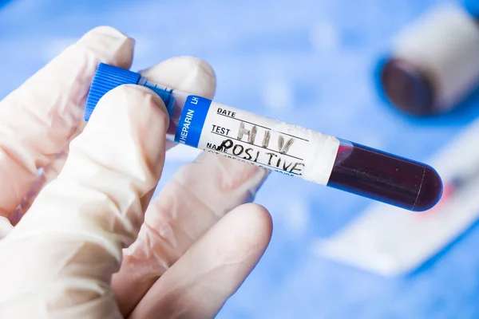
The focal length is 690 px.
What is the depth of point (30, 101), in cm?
17.7
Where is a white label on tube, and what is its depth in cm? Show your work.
Location: (256, 140)
Opposite edges: (180, 118), (333, 163)
Apparent span = √((333 - 180)² + (163 - 118)²) = 159 px
Actual span ≈ 3.7 cm
Depth = focal length × actual span / apparent span = 690 × 3.7 / 159 = 16.1 cm
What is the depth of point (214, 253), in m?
0.16
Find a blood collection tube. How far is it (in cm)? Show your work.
Location: (283, 145)
Opposite edges: (92, 83), (439, 198)
Apparent span = √((439 - 92)² + (198 - 83)²) = 366 px
Actual span ≈ 8.6 cm
Depth = focal length × actual span / apparent span = 690 × 8.6 / 366 = 16.2 cm
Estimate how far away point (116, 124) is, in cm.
15.4
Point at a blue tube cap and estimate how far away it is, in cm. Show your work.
Location: (107, 84)
Opposite edges: (83, 116), (125, 69)
Apparent span = √((125 - 83)² + (116 - 69)²) = 63 px
Actual span ≈ 1.5 cm
Depth = focal length × actual span / apparent span = 690 × 1.5 / 63 = 16.4 cm
